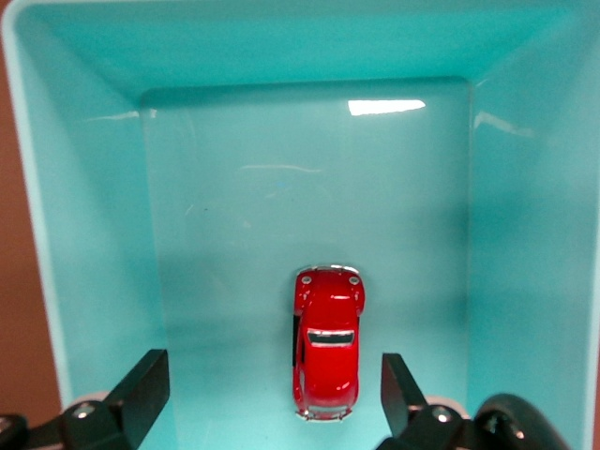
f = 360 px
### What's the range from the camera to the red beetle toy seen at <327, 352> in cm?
22.4

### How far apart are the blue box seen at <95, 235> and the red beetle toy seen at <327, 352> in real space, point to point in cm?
14.6

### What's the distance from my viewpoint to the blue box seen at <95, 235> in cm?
18.0

